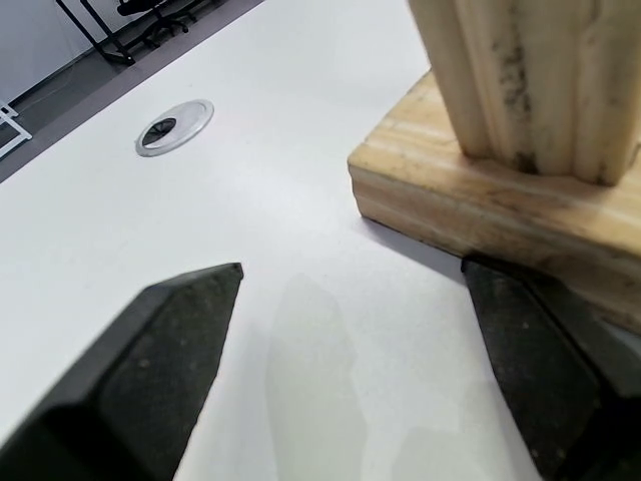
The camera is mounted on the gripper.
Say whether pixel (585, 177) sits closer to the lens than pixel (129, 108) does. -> yes
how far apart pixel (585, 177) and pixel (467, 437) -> That's roughly 2.8 inches.
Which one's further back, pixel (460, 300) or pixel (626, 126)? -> Pixel (460, 300) is further away.
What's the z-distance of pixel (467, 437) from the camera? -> I'd say 3.1 inches.
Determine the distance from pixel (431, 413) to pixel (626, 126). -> Best guess: 3.2 inches.
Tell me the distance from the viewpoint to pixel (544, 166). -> About 2.9 inches.
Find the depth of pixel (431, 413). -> Roughly 3.3 inches from the viewpoint.
